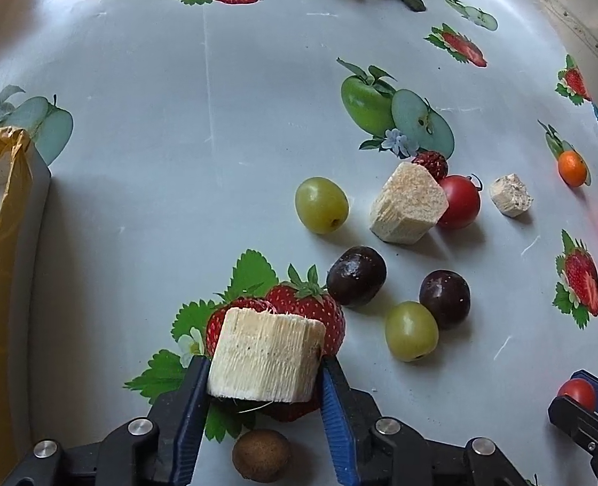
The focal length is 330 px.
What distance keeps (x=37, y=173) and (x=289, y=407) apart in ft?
0.518

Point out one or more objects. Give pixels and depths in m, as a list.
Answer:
- brown kiwi [261, 455]: 0.095 m
- pale cut sugarcane chunk [264, 354]: 0.095 m

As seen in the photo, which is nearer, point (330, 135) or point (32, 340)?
point (32, 340)

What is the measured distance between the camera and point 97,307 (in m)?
0.120

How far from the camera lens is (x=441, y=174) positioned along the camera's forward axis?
0.182 m

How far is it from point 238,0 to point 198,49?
72mm

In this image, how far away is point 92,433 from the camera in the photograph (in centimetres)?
9.6

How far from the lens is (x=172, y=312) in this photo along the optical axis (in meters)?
0.127

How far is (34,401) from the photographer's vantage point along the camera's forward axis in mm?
93

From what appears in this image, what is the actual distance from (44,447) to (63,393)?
0.057 m

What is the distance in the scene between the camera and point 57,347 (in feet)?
0.351

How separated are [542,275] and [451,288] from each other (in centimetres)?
11.2

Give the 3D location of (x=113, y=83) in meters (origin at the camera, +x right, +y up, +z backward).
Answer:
(-0.107, 0.101, -0.159)

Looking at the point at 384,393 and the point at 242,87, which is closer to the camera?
the point at 384,393

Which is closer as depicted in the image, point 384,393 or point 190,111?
point 384,393

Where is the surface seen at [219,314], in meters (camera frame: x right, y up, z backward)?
(-0.032, -0.029, -0.129)

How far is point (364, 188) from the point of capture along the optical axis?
0.587 ft

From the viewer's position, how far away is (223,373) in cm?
9.6
